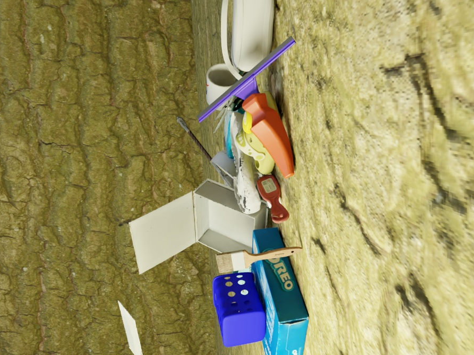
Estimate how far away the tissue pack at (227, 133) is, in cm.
121.2
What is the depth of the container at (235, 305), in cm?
93.5
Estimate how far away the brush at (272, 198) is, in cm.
91.8
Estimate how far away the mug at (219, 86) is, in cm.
131.8
